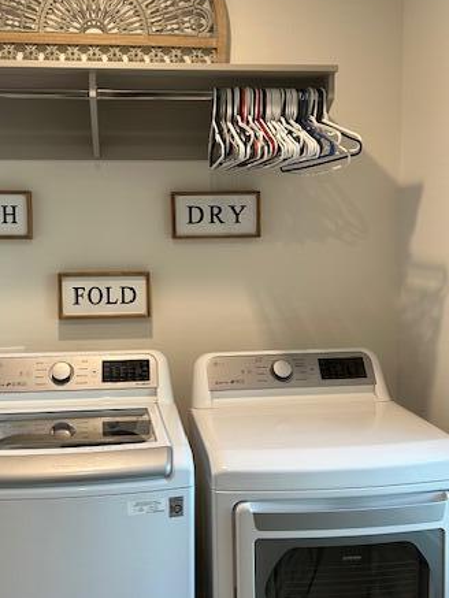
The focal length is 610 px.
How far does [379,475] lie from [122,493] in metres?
0.59

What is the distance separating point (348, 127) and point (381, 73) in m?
0.22

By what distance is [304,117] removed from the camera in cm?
174

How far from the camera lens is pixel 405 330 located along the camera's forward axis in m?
2.15

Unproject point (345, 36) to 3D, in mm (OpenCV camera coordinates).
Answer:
(409, -892, 2072)

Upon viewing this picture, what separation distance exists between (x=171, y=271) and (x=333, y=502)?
3.11 feet

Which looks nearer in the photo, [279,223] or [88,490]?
[88,490]

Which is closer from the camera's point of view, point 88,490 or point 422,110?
point 88,490

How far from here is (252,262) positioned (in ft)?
6.90

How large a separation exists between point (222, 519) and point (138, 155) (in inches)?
46.7

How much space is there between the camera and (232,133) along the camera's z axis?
165cm

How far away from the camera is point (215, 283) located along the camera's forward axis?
2087 millimetres

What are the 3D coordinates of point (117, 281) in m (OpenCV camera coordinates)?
(-0.36, -0.06, 2.01)

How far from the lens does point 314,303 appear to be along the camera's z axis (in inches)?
84.6

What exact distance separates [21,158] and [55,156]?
0.36 ft

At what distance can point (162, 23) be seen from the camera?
76.6 inches

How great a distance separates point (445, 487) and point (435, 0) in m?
1.41

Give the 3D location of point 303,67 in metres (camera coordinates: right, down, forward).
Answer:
(0.22, -0.64, 1.68)

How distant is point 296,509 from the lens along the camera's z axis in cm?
141

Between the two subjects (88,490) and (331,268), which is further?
(331,268)

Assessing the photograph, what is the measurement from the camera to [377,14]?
2.08m
